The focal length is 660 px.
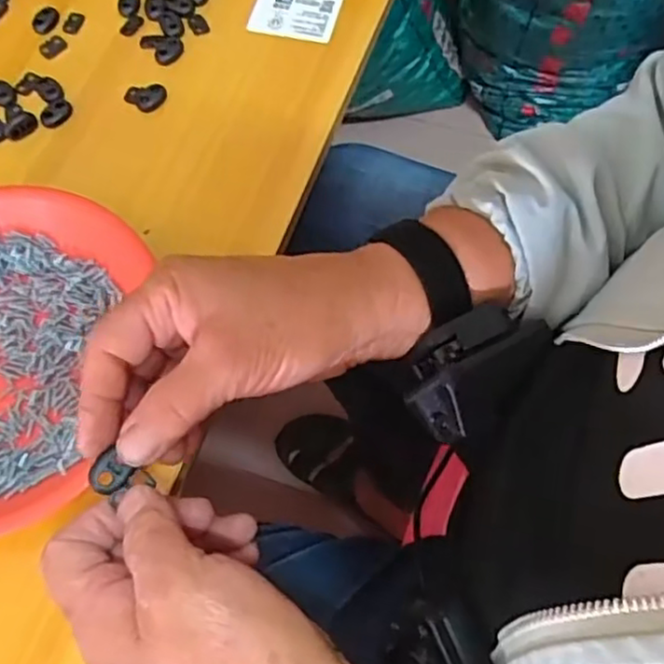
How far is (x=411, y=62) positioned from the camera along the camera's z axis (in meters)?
0.94

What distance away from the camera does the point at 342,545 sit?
404mm

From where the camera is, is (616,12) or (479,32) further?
(479,32)

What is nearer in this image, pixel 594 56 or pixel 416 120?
pixel 594 56

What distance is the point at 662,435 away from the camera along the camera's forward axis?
193 mm

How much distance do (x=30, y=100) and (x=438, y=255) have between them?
314mm

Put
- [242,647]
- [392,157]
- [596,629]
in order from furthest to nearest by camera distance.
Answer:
[392,157]
[242,647]
[596,629]

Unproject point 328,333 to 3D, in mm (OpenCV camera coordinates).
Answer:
(-1, 1, 261)

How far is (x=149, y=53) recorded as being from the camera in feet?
1.48

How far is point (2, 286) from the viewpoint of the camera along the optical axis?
1.249 ft

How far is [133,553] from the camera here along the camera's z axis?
0.24m

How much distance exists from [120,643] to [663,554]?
170mm

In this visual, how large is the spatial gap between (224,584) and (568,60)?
0.87 metres

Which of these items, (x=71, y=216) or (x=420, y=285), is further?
(x=71, y=216)

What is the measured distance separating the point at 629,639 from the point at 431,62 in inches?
36.06

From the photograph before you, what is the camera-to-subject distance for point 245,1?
475mm

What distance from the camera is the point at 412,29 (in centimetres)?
89.9

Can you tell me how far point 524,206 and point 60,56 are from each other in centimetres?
34.1

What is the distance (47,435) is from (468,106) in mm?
868

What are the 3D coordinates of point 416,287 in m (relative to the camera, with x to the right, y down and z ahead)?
(0.035, -0.018, 0.275)

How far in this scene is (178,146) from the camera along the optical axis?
43.0 centimetres

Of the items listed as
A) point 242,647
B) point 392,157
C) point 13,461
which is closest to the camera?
point 242,647

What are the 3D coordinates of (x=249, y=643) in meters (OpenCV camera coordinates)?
(-0.027, 0.102, 0.218)
